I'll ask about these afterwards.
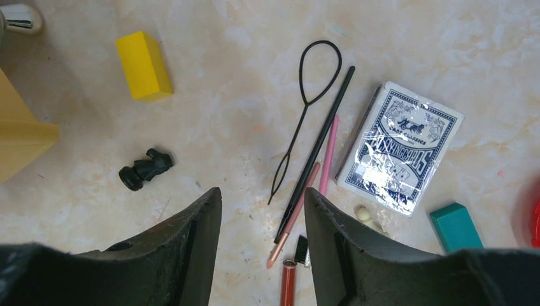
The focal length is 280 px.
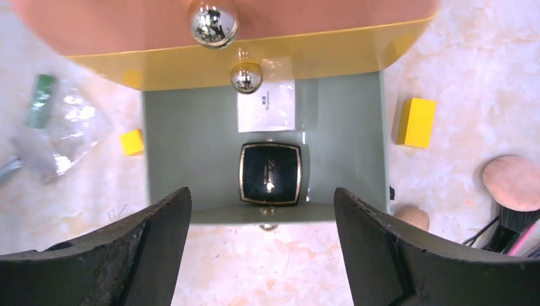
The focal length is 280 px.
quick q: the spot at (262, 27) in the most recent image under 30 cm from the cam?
Yes.

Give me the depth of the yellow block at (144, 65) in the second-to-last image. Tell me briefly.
Approximately 21.9 cm.

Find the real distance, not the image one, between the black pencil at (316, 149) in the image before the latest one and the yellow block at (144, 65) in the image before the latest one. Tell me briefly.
About 15.6 cm apart.

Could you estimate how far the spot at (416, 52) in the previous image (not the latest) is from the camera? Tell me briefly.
I'd say 22.4 cm.

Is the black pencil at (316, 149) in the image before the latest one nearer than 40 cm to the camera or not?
Yes.

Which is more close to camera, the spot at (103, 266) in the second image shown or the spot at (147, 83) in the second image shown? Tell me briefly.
The closer one is the spot at (103, 266) in the second image shown.

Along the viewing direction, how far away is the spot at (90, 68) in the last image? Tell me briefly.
Close to 18.3 cm.

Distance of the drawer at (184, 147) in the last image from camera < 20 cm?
No.

